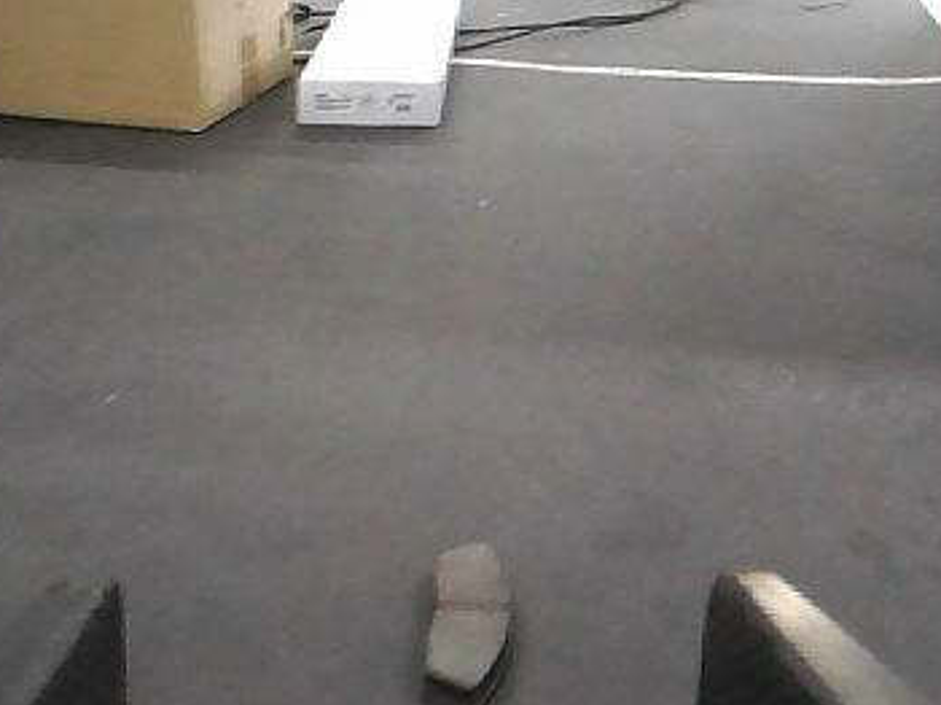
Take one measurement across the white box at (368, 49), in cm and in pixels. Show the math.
Physical span ≈ 14.0 cm
Opposite edges: (315, 49), (450, 49)
Span in pixels = 450 - 315 = 135 px
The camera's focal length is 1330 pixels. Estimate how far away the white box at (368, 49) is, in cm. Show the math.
Distance = focal length × physical span / span in pixels = 1330 × 14.0 / 135 = 137.9 cm
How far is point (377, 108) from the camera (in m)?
1.293
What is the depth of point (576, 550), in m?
0.631
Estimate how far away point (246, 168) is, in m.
1.178
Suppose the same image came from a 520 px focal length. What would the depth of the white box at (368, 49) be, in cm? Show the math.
Distance = focal length × physical span / span in pixels = 520 × 14.0 / 135 = 53.9 cm
